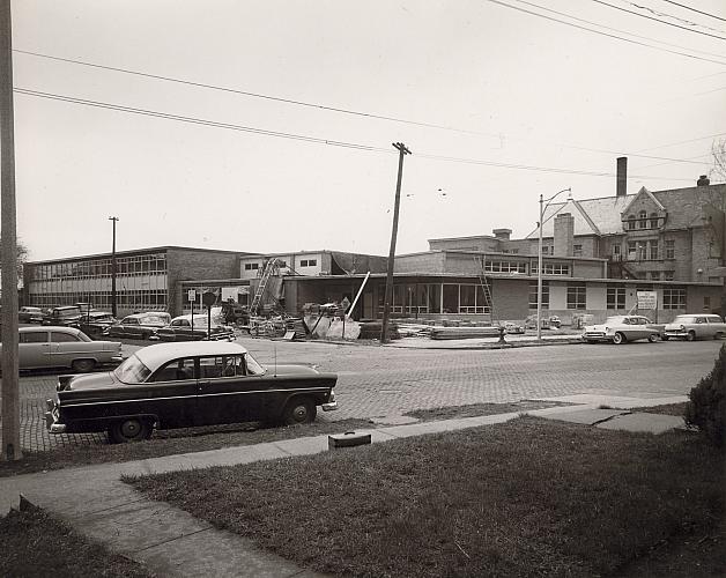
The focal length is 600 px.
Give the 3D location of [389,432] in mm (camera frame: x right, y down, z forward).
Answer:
(393, 2174, 9086)

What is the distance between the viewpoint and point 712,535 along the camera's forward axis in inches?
191

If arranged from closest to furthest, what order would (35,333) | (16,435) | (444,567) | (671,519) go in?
(444,567) → (671,519) → (16,435) → (35,333)

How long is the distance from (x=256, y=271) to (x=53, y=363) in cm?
4129

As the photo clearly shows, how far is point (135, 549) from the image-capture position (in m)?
4.65

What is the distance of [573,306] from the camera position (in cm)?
4778

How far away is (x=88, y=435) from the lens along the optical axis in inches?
399

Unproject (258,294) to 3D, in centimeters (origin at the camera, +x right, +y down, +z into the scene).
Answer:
(-844, 42, 4853)

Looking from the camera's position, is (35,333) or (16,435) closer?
(16,435)

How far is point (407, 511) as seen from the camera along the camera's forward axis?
5074 mm

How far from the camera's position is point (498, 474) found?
6.12m

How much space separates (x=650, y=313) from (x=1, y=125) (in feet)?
170

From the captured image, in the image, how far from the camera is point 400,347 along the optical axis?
3041 cm

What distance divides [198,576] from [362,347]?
2626 centimetres

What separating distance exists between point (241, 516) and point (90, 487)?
2177 mm

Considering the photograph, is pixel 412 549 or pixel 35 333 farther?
pixel 35 333

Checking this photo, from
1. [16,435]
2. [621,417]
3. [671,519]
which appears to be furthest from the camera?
[621,417]

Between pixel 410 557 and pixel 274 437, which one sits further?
pixel 274 437

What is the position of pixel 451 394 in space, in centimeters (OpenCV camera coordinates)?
(206, 247, 1402)

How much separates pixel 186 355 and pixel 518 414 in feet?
18.9

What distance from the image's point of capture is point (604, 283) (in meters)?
49.6

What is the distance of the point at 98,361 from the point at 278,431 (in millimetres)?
11957

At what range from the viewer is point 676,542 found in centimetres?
474
